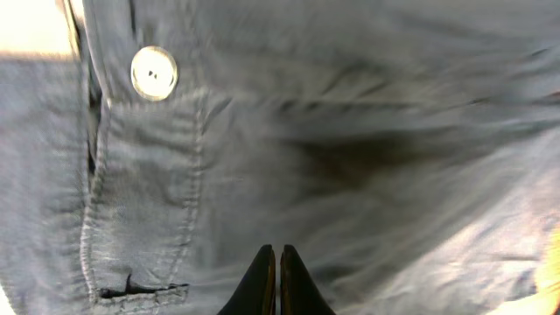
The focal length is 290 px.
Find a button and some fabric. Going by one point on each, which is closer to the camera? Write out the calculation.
Button: at (154, 66), depth ~ 12.4 cm
Fabric: at (348, 138), depth ~ 18.0 cm
Comparison: 12.4 < 18.0
Closer to the camera: button
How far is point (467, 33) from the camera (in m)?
0.19
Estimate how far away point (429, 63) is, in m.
0.19
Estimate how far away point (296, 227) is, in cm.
18.1
